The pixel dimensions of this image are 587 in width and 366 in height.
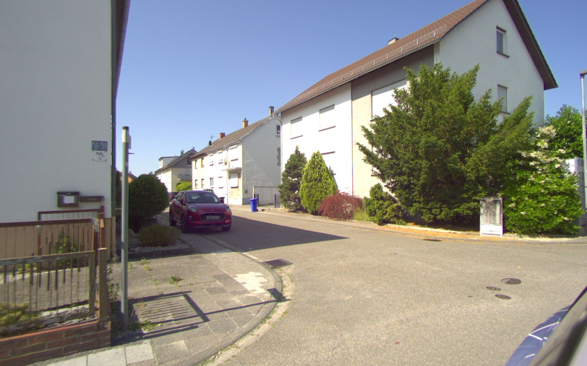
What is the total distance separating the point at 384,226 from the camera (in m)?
12.3

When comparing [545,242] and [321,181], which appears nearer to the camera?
[545,242]

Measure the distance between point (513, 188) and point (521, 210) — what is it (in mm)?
689

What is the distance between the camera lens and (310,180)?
17.7 meters

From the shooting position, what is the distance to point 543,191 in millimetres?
9215

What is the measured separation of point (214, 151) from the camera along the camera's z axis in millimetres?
38470

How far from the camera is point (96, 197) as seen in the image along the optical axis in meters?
6.31

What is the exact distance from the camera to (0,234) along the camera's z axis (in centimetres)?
564

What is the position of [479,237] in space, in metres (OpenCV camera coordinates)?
(5.42, 1.54, 9.15)

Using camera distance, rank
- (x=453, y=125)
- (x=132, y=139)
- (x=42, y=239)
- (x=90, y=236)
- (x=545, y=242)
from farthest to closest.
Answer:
(x=453, y=125) → (x=545, y=242) → (x=90, y=236) → (x=42, y=239) → (x=132, y=139)

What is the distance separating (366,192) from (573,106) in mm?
11309

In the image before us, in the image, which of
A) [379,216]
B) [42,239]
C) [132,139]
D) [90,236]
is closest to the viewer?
[132,139]

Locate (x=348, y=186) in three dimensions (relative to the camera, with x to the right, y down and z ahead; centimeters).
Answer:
(307, 21, 1758)

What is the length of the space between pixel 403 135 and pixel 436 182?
73.5 inches

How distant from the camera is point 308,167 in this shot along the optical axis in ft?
59.0

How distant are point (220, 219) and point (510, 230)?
9.57 meters

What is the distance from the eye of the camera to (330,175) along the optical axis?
1824cm

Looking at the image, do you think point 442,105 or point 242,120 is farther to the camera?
point 242,120

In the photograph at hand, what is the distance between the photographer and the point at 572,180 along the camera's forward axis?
9.32 m

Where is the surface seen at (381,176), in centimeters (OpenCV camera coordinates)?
(364, -25, 1292)

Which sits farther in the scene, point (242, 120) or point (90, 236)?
point (242, 120)

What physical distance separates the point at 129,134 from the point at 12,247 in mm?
4324

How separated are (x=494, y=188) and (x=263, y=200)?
21122mm
